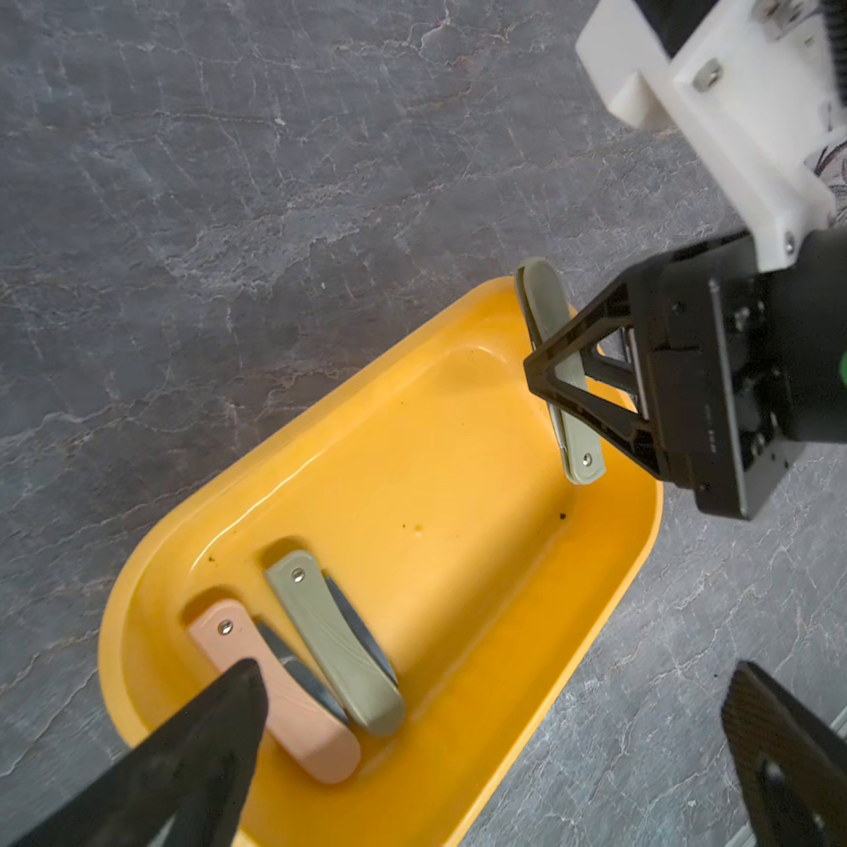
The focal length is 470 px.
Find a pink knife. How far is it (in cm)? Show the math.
Position in the image: (286, 708)
Endpoints: (206, 611), (348, 776)
Span in pixels = √((348 - 206)² + (776 - 611)²) = 218 px
Actual span ≈ 9.9 cm
Depth = focal length × actual span / span in pixels = 470 × 9.9 / 218 = 21.3 cm
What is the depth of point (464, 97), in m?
0.318
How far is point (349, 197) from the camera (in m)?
0.269
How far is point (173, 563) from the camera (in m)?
0.200
